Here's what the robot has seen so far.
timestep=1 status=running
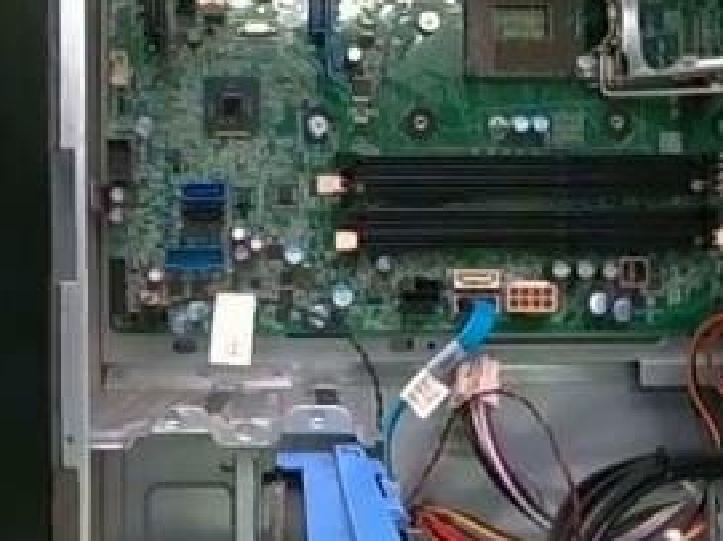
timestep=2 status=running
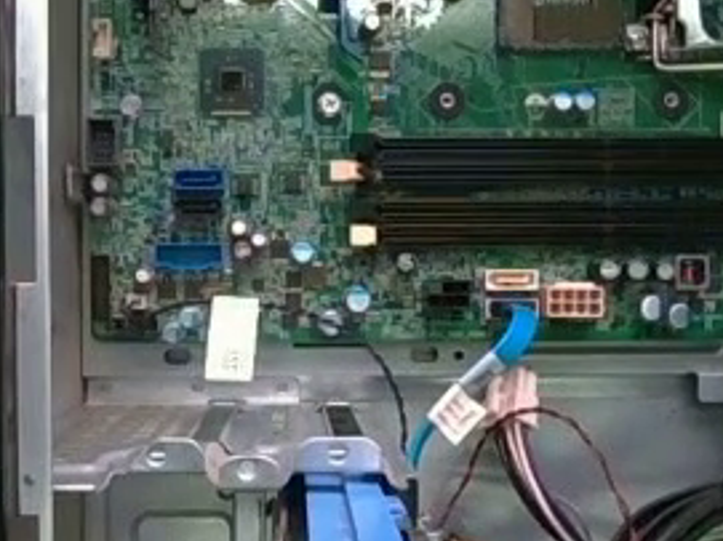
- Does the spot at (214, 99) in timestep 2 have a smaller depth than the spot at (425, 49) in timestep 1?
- Yes
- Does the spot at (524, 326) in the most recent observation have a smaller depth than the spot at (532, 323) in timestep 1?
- Yes
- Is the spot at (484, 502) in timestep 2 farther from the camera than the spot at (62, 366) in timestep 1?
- Yes
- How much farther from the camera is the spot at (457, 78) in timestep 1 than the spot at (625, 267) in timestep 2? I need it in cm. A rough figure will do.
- 5 cm
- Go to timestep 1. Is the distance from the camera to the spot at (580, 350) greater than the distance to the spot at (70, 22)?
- Yes
